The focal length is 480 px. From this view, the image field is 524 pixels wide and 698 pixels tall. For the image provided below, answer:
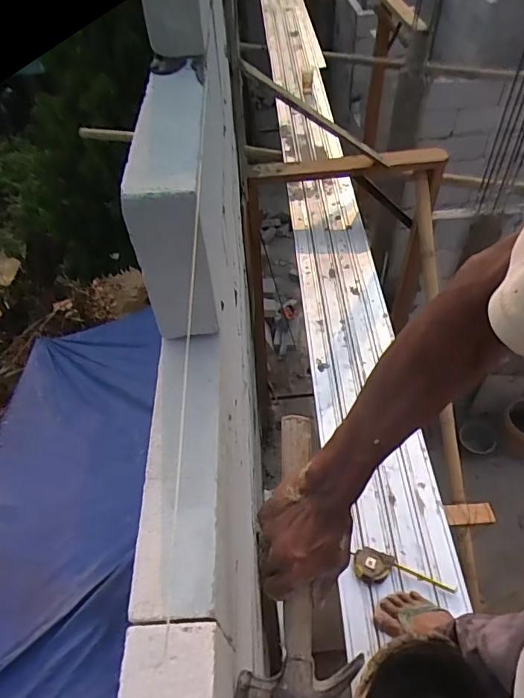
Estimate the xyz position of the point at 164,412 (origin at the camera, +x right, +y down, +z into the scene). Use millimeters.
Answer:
(-109, 71, 539)

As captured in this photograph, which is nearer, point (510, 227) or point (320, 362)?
point (320, 362)

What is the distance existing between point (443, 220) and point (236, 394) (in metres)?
1.918

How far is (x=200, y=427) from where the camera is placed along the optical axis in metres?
0.520

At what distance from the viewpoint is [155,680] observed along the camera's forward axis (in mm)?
376

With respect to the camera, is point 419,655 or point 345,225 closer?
point 419,655

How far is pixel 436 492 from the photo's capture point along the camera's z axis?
1.397m

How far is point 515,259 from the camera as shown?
334 mm

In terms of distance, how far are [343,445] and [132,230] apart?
1.005 feet

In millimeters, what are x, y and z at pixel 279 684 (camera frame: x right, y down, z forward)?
(18, 339, 486)

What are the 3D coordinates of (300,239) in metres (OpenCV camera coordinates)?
(0.187, -0.535, 2.354)

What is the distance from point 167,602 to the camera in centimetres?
41.6

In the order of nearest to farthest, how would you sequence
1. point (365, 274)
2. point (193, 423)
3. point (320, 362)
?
point (193, 423), point (320, 362), point (365, 274)

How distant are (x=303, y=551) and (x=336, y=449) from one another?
0.341 feet

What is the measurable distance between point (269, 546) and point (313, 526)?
0.050 meters

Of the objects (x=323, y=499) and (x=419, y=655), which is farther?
(x=419, y=655)

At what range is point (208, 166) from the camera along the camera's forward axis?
1117 millimetres

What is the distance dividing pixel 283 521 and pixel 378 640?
0.879 meters

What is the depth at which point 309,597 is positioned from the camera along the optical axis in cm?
49.9

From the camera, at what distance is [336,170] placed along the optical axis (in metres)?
2.492

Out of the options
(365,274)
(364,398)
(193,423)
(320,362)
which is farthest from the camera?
(365,274)

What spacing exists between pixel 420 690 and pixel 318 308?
1.312 metres

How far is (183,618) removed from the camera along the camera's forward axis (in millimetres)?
406
